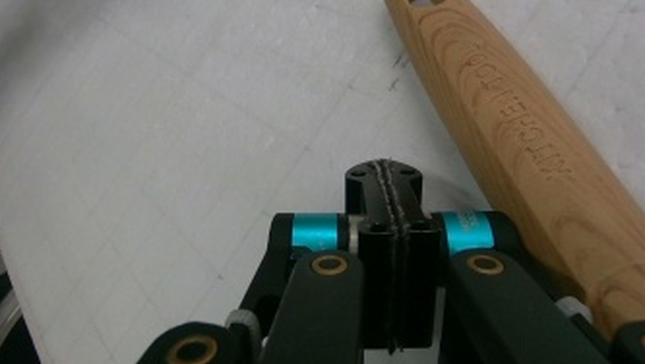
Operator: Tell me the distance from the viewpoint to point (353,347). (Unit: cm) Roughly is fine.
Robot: ~5 centimeters
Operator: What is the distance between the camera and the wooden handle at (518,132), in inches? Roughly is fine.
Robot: ~4 inches
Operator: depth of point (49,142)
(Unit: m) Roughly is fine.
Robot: ~0.22 meters
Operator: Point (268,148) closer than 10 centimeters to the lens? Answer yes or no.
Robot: no
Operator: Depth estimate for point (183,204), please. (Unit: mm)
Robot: ~154 millimeters
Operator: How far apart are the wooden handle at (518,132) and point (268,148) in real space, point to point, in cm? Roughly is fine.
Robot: ~8 centimeters
